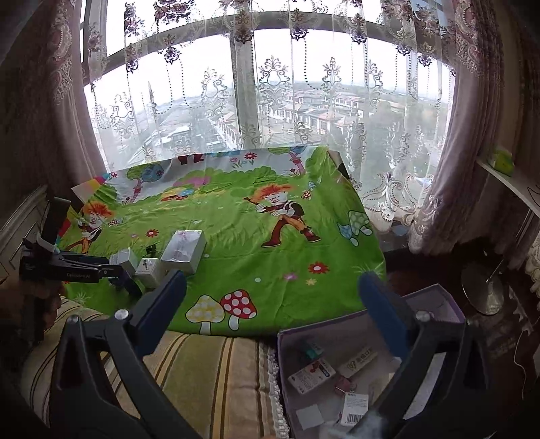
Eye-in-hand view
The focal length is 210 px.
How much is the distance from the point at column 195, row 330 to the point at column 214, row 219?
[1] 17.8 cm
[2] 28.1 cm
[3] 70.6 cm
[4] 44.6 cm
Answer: [2] 28.1 cm
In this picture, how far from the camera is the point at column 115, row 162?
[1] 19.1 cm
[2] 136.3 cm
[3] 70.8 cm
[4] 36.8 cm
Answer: [3] 70.8 cm
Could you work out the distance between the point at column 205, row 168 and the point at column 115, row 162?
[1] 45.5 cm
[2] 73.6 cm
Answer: [1] 45.5 cm
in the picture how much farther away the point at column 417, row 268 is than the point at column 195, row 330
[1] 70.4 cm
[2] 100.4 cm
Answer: [1] 70.4 cm
